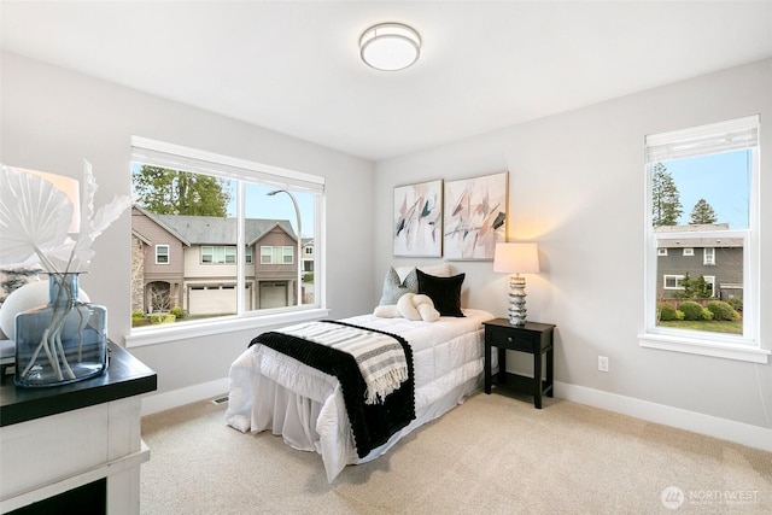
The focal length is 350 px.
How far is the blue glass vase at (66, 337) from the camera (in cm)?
85.0
